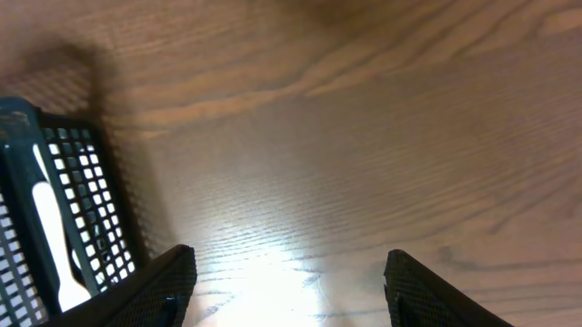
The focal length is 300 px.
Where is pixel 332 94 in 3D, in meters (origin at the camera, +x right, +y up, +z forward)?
(0.042, 0.066, 0.283)

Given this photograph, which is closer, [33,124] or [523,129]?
[33,124]

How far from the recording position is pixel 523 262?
0.976 feet

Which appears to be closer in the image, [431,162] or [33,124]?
[33,124]

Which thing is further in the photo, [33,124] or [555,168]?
[555,168]

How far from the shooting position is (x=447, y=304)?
0.204 feet

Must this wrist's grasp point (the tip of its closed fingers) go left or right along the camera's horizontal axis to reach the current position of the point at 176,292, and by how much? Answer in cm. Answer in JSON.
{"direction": "left", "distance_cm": 3.3}

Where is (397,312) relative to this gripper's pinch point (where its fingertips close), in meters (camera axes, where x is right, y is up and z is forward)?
(0.033, -0.010, -0.007)

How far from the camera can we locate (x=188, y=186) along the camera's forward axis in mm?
299

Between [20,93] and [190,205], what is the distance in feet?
0.667

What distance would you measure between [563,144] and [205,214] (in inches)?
14.10

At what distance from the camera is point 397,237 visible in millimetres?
299

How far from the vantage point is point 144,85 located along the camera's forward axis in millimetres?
288

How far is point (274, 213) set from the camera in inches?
11.80

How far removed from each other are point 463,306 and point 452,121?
0.860 feet

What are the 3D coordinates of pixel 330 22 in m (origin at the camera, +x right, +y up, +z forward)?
(0.040, 0.131, 0.275)

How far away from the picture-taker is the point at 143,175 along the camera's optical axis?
0.982 feet

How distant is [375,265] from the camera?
30.3 cm

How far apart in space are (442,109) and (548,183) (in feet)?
0.426

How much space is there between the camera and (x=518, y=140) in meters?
0.283

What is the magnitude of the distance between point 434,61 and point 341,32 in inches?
3.61

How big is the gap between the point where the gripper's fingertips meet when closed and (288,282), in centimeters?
23.2

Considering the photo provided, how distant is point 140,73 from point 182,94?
0.151ft

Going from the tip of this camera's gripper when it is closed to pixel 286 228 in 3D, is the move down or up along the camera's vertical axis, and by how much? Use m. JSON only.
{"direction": "down", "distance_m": 0.033}

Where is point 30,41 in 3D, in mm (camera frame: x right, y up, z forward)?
(-253, 119, 287)
